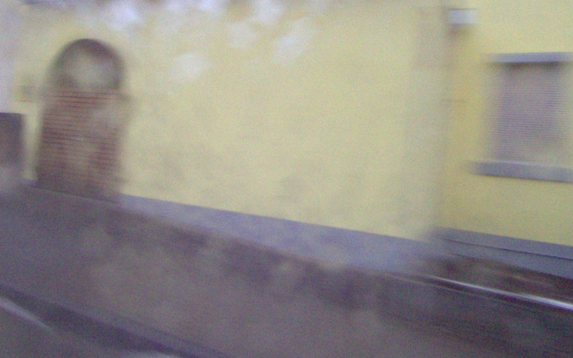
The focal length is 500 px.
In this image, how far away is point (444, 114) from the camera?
715 centimetres

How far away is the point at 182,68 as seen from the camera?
25.0 feet

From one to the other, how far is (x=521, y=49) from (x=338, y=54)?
2.80 metres

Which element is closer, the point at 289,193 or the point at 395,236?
the point at 395,236

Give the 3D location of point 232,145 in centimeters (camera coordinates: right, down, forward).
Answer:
(-79, -48, 730)

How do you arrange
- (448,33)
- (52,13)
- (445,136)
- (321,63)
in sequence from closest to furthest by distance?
1. (448,33)
2. (321,63)
3. (445,136)
4. (52,13)

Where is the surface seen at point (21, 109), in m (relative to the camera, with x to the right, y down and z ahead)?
(-4.99, -1.25, 8.99)

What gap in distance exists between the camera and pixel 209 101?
24.3ft

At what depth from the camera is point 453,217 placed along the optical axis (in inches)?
313

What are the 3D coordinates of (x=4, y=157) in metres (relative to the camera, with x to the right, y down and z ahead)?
(-5.31, -0.37, 9.02)

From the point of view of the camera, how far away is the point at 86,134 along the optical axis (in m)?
8.32

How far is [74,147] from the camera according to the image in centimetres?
843

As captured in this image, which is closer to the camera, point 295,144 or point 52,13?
point 295,144

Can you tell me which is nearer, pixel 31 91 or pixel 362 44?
pixel 362 44

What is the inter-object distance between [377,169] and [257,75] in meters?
2.11

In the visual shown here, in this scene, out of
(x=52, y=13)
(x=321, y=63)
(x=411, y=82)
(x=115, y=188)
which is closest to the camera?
(x=411, y=82)

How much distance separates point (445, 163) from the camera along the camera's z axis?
774 centimetres

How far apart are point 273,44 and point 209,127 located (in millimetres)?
1511

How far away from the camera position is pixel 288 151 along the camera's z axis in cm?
696

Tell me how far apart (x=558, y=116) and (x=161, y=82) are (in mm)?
5753

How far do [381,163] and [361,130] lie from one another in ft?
1.57

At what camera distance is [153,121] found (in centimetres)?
781

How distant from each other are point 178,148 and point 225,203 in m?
1.16
